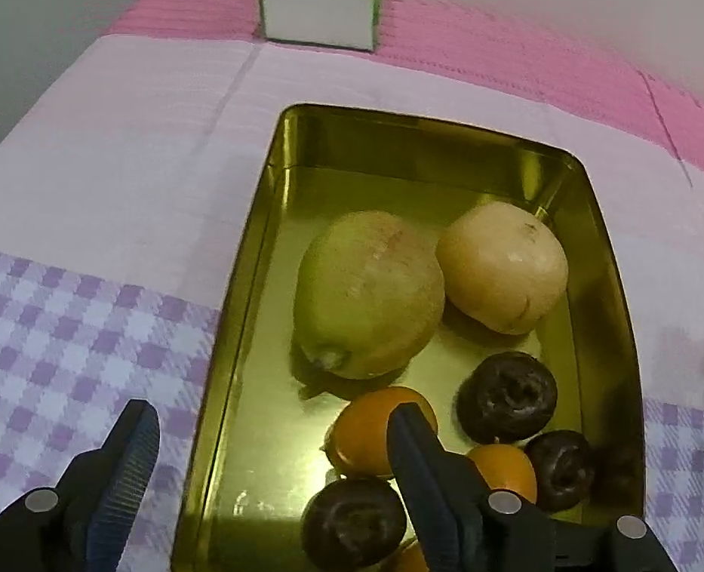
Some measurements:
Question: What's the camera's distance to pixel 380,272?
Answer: 163 millimetres

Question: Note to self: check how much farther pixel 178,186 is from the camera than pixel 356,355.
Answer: 83 millimetres

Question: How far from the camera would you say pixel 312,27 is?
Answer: 334 millimetres

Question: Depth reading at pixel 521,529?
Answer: 71 millimetres

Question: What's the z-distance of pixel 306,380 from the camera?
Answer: 202 millimetres

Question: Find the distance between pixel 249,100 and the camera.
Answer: 299 millimetres

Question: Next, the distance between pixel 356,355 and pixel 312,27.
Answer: 288 millimetres

